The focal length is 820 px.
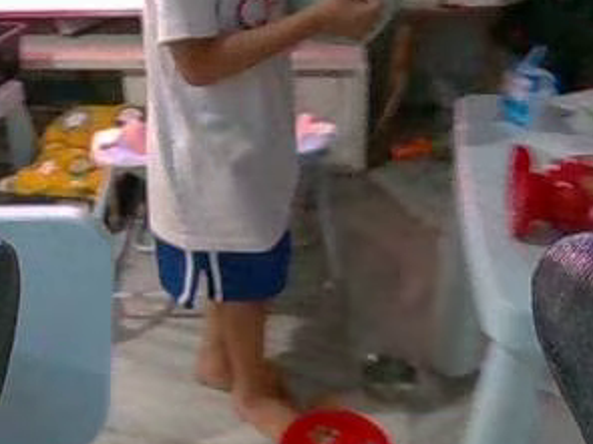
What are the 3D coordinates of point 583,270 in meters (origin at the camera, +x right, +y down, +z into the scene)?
(0.032, 0.005, 0.095)

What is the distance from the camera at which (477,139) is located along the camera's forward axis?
3.439ft

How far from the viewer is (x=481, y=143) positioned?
3.402ft

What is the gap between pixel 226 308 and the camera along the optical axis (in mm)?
1141

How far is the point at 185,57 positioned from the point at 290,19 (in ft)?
0.414

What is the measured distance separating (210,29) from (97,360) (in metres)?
0.460

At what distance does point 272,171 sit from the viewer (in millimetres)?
1001

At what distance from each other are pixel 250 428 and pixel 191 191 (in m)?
0.428

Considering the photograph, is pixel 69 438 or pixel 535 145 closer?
pixel 69 438

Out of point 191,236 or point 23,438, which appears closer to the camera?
point 23,438

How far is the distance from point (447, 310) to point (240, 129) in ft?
1.570

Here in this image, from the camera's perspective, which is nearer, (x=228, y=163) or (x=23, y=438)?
(x=23, y=438)

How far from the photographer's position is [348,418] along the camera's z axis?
1155 millimetres

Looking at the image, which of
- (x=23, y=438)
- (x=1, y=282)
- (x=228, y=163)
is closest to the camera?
(x=1, y=282)

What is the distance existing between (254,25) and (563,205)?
0.391m

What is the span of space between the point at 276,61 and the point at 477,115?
0.301m

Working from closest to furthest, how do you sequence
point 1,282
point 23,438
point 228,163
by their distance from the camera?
point 1,282
point 23,438
point 228,163

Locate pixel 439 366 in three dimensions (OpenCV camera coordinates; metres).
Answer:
(0.219, 0.226, 1.305)

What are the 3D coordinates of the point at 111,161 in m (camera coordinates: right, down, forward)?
(-0.308, -0.100, 1.322)

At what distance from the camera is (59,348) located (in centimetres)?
54.4

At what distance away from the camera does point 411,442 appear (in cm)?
120.1

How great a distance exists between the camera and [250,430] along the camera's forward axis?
1.221 m

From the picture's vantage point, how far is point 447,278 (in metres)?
1.239
